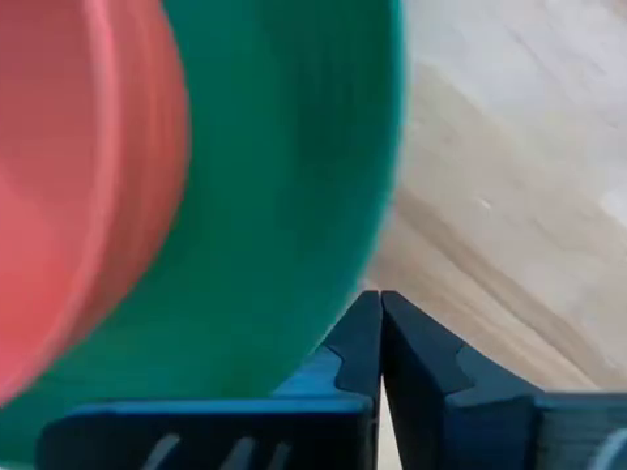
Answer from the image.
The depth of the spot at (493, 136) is 138 mm.
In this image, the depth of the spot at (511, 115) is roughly 135 mm.
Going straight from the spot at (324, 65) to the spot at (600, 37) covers 87 mm.
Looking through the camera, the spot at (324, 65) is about 144 mm away.
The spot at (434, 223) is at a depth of 148 mm.
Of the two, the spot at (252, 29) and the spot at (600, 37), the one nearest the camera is the spot at (600, 37).
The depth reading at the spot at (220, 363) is 172 mm.
